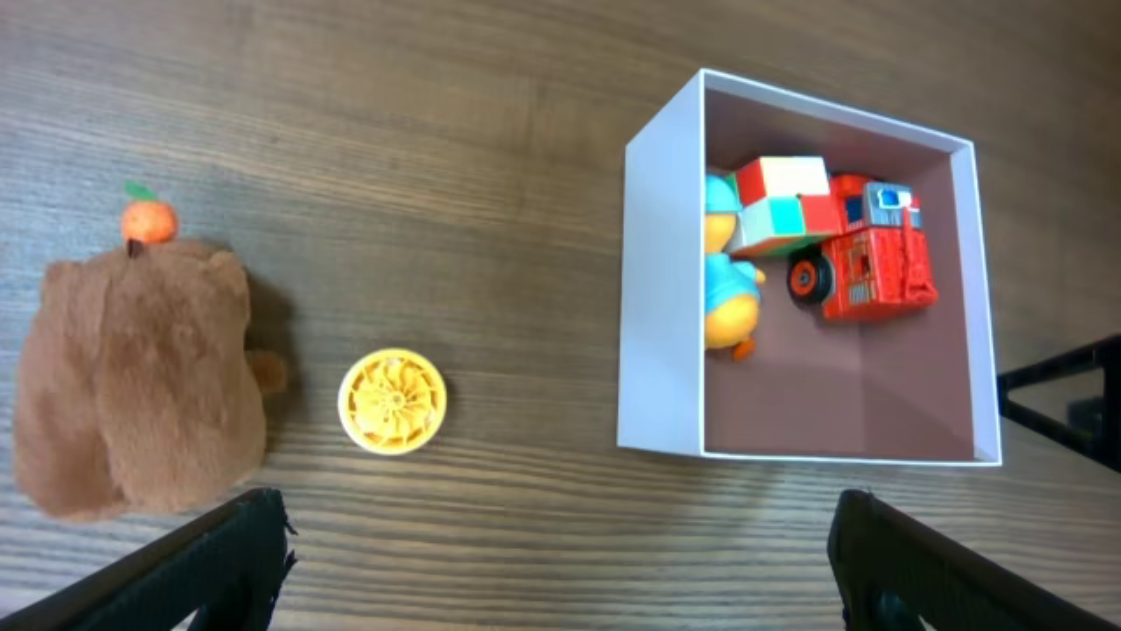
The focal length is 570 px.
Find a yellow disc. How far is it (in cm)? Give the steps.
Position in the image: (391, 393)
Edge pixels: (338, 402), (445, 402)
Span in pixels = 445 - 338 = 107 px
Actual span ≈ 5.0 cm
Distance = focal length × actual span / span in pixels = 570 × 5.0 / 107 = 26.6 cm
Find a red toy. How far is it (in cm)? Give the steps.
Position in the image: (859, 274)
Edge pixels: (862, 177), (862, 319)
Span in pixels = 319 - 177 = 142 px
Actual span ≈ 8.8 cm
Distance = focal length × actual span / span in pixels = 570 × 8.8 / 142 = 35.3 cm
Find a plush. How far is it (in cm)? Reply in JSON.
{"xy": [142, 382], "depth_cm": 19.6}
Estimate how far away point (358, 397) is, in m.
0.270
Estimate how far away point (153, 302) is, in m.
0.209
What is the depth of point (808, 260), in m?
0.374
